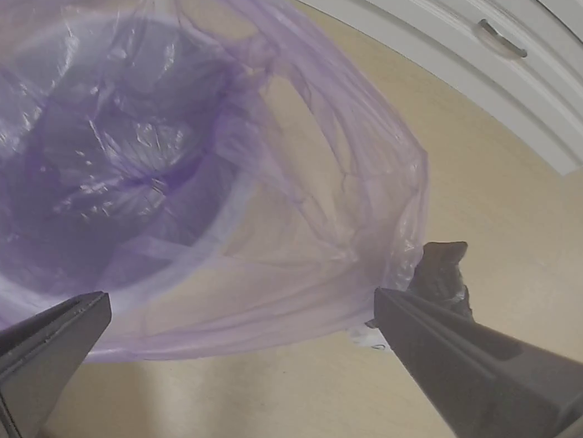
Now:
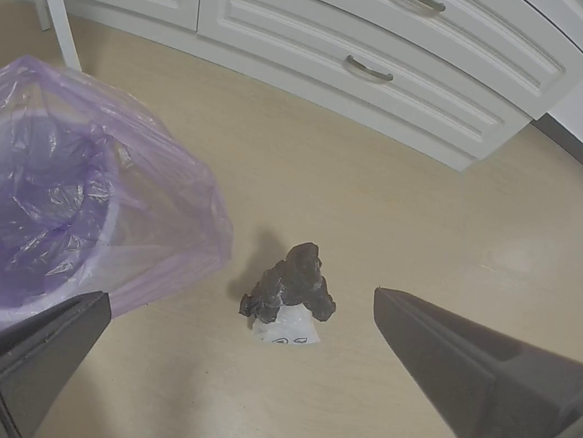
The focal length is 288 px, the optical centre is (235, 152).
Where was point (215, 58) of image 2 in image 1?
[318, 3]
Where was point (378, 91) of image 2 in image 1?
[506, 69]
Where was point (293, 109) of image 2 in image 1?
[404, 73]
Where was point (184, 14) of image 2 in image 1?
out of view
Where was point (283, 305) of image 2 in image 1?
hidden
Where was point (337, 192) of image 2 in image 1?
[449, 178]
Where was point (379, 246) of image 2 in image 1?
[484, 248]
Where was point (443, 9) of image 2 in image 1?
out of view
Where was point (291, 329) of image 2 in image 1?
hidden
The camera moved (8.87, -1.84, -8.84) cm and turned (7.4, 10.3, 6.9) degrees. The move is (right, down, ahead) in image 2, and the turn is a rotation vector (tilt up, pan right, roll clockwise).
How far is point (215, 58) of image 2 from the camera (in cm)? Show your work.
Same point in image 1: (318, 3)
Lens distortion: too large to triangulate
Depth: about 72.2 cm
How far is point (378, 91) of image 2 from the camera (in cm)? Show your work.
Same point in image 1: (506, 69)
Lens distortion: too large to triangulate
Depth: about 60.2 cm
